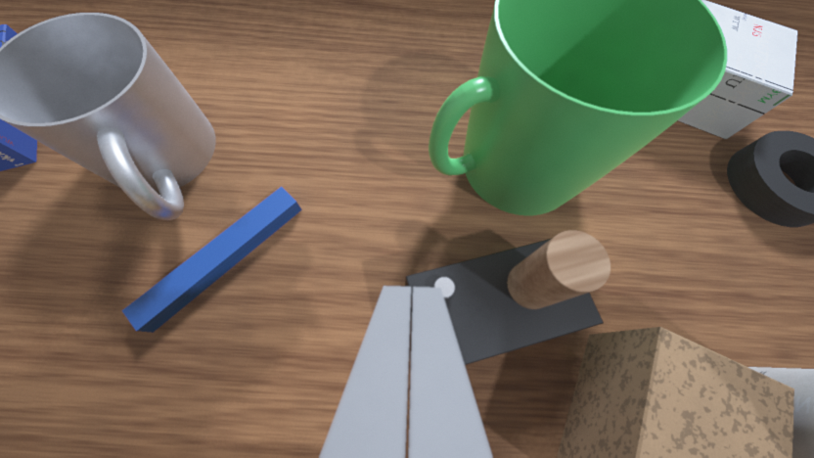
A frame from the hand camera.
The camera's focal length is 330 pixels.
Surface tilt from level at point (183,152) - 88°
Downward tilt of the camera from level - 69°
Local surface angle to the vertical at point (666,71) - 2°
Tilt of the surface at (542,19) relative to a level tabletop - 87°
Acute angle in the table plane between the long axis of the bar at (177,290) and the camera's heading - 40°
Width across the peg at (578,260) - 22 mm
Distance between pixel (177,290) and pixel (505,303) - 170 mm
